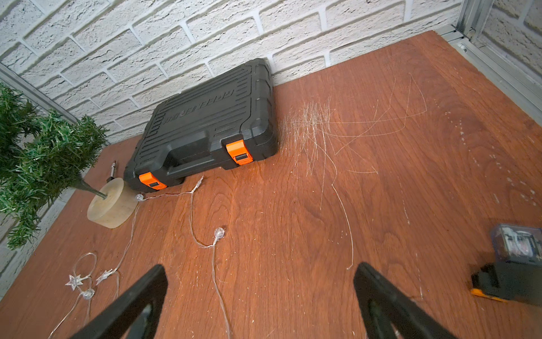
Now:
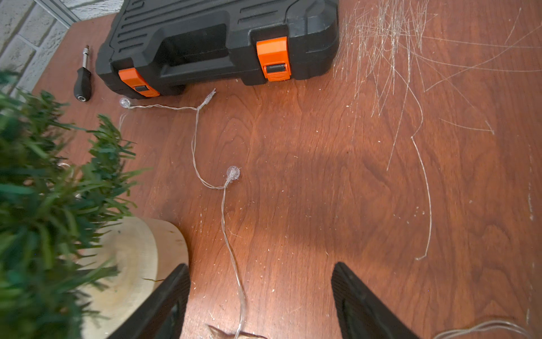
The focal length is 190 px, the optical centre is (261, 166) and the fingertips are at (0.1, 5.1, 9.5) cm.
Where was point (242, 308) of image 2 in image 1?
out of view
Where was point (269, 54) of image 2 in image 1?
[234, 150]
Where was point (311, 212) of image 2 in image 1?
[275, 250]
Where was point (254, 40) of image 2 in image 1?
[224, 144]
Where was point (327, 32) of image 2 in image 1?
[265, 133]
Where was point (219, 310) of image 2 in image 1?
out of view
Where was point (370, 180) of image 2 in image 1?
[310, 218]
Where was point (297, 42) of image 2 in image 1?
[249, 141]
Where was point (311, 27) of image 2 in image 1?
[255, 133]
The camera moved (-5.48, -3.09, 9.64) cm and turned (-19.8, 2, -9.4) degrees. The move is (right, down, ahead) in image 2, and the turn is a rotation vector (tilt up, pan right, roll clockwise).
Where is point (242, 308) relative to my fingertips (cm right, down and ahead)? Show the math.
In image 1: out of view, so can't triangulate
Depth: about 19.8 cm
Right of the camera: about -1.9 cm
Down from the camera: about 13.8 cm
From the fingertips = (right, down, depth) - fingertips = (-1.9, 13.8, 19.8) - (0.1, 5.1, 9.5) = (-2.0, 8.7, 10.3) cm
Between the fingers? no
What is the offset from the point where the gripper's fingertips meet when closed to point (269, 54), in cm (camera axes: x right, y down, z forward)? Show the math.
In image 1: (234, 150)
Lens distortion: small
Without the rotation = (234, 150) rotated by (19.8, -2, 9.4) degrees = (233, 73)
Shift in x = 233 - 269 = -36 px
Pixels from centre = 233 - 261 = -28 px
Depth = (focal length * move right - pixels from centre * move ahead) / shift = (190 * (-5.48) - (-28) * 9.64) / (-36) = (-1041.2 - (-269.92)) / (-36) = -771.28 / (-36) = 21.4 cm
Right of the camera: about 0.9 cm
Down from the camera: about -11.7 cm
From the fingertips = (right, down, depth) - fingertips = (0.9, -11.7, 21.4) - (0.1, 5.1, 9.5) = (0.8, -16.8, 11.9) cm
Between the fingers? no
